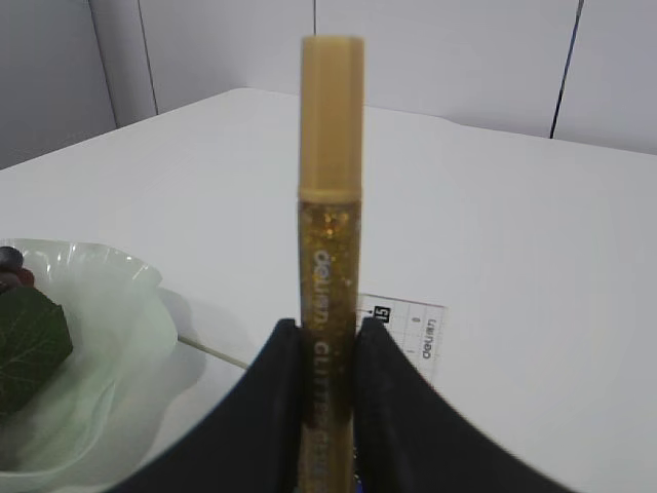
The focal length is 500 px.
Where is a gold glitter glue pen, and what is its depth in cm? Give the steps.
Pixel: (331, 205)
Endpoints: (299, 264), (358, 265)
Span in pixels = √((358 - 299)² + (265 - 264)²) = 59 px
Actual span ≈ 1.3 cm
Depth = focal length · actual span / span in pixels = 500 · 1.3 / 59 = 11.0 cm
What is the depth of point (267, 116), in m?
0.815
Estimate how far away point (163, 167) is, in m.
0.628
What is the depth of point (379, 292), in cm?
40.4
